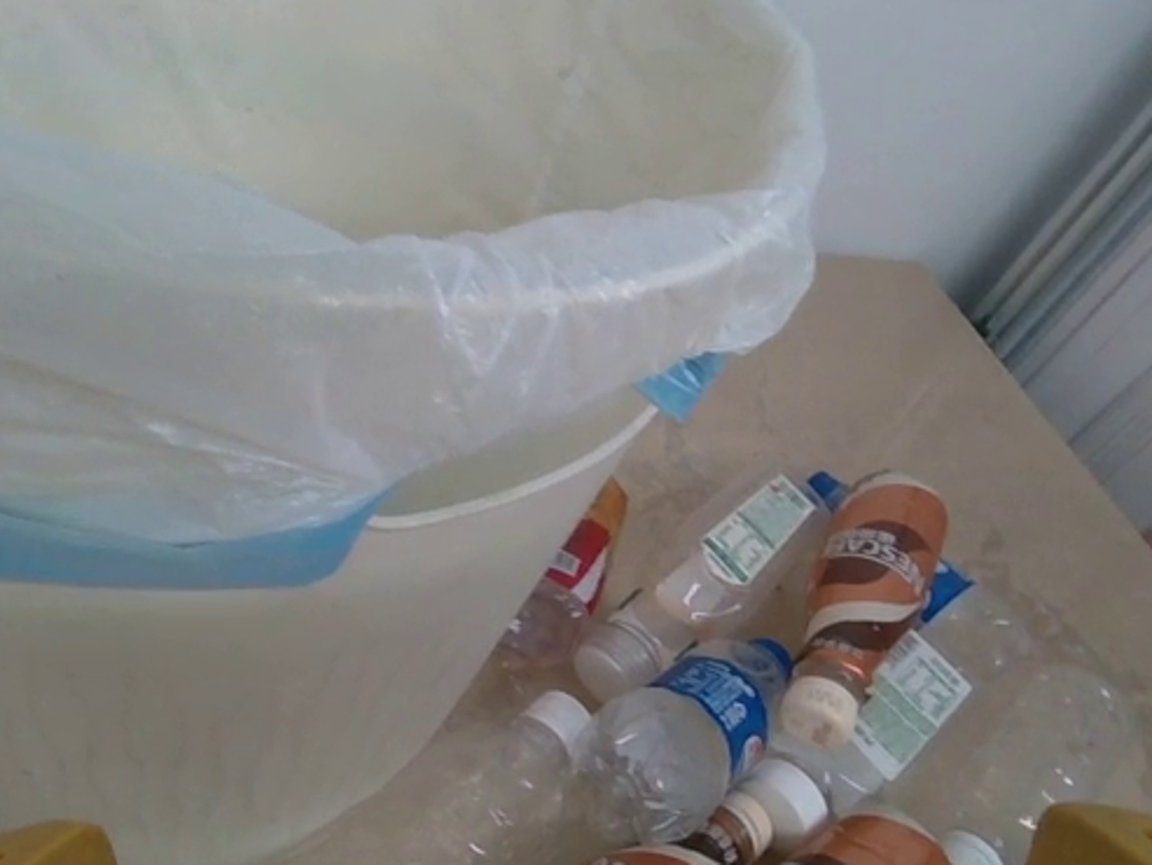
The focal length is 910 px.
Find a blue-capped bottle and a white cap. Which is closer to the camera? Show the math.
Blue-capped bottle: pixel (671, 742), depth ≈ 36.4 cm
White cap: pixel (977, 863), depth ≈ 40.6 cm
Compare the depths: 36.4 < 40.6
Answer: blue-capped bottle
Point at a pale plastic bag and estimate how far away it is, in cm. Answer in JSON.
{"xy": [199, 251], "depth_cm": 10.9}
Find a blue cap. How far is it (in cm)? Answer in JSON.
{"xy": [776, 648], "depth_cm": 46.4}
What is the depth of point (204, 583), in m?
0.15
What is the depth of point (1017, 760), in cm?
45.7
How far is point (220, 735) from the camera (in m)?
0.23
